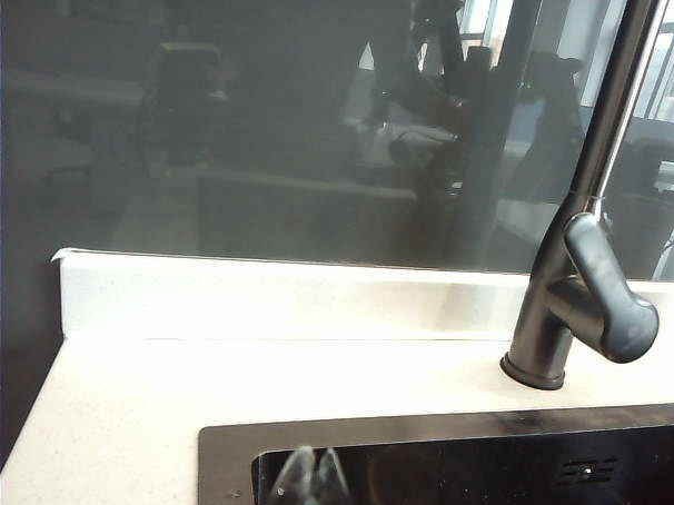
Operator: Test item: indicate whether the faucet is located left or right of the gripper.
A) right
B) left
Robot: A
Operator: How far from the camera would you say the faucet is?
A) 32.0 centimeters
B) 15.1 centimeters
C) 22.0 centimeters
D) 10.4 centimeters
Robot: A
